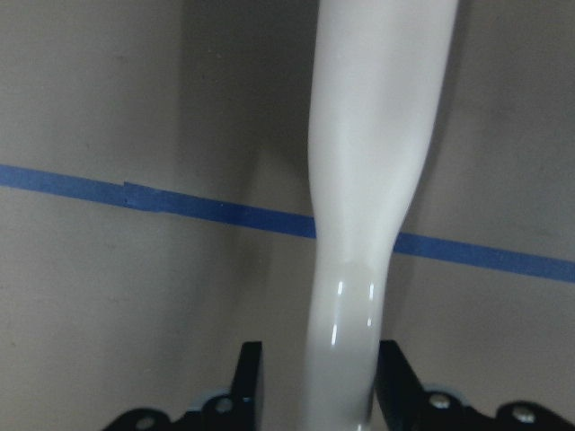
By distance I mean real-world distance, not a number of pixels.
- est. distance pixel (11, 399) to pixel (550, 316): 11 in.
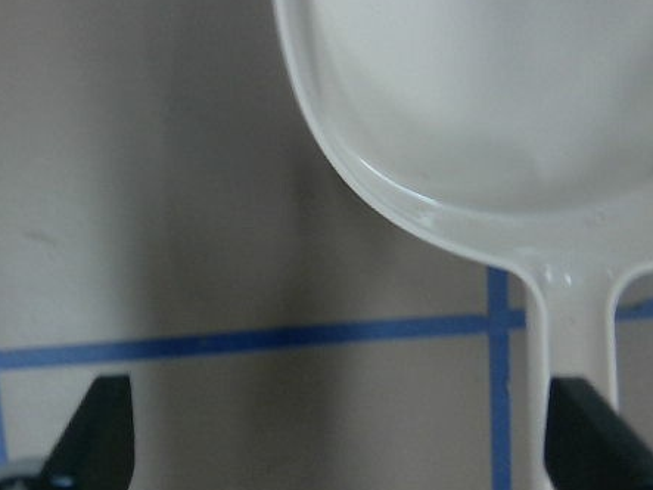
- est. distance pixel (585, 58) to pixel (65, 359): 11 in.
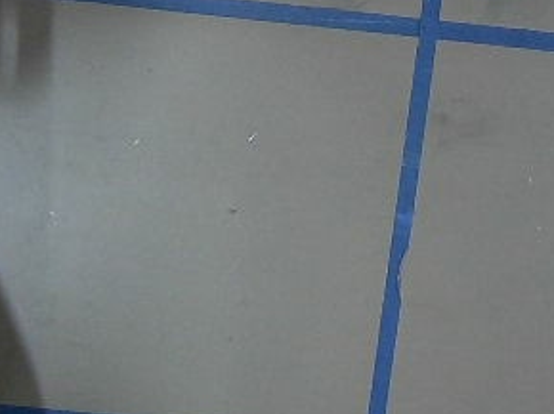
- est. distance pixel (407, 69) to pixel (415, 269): 4 in.
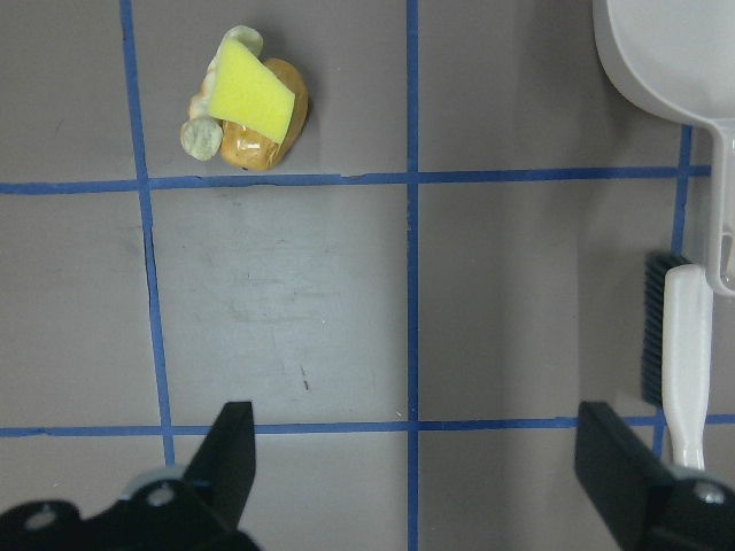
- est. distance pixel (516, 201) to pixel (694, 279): 6 in.
